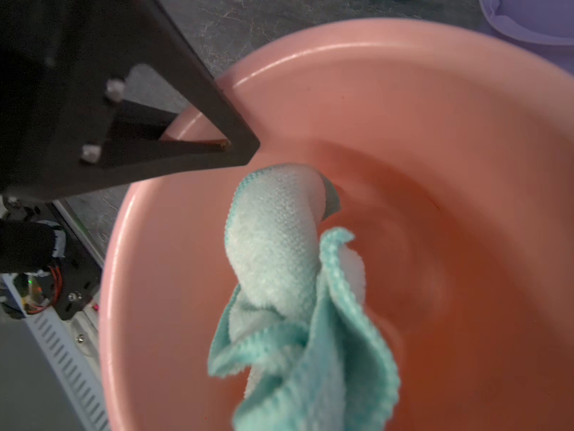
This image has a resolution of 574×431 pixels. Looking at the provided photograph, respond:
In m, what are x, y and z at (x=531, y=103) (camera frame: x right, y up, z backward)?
(0.079, 0.034, -0.070)

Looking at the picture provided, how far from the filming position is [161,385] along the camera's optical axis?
0.426ft

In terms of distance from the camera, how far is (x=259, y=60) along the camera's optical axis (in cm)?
9.8

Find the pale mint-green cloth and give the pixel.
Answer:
(280,254)

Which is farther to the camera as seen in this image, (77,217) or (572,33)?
(77,217)

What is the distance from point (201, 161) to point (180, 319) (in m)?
0.09

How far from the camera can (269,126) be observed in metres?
0.12

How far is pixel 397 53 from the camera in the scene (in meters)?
0.08

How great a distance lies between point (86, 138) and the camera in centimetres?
6.7

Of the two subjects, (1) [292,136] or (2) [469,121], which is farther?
(1) [292,136]

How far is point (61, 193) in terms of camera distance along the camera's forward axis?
74 millimetres

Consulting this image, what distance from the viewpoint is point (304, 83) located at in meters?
0.10

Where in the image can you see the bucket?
(484, 186)

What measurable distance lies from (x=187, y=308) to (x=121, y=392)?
0.04 metres

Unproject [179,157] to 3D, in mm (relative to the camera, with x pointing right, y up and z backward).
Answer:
(-42, 22, -100)

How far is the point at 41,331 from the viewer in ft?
1.19

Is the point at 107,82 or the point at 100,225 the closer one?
the point at 107,82

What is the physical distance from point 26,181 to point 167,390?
11.2cm

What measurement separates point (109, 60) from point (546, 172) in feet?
0.45
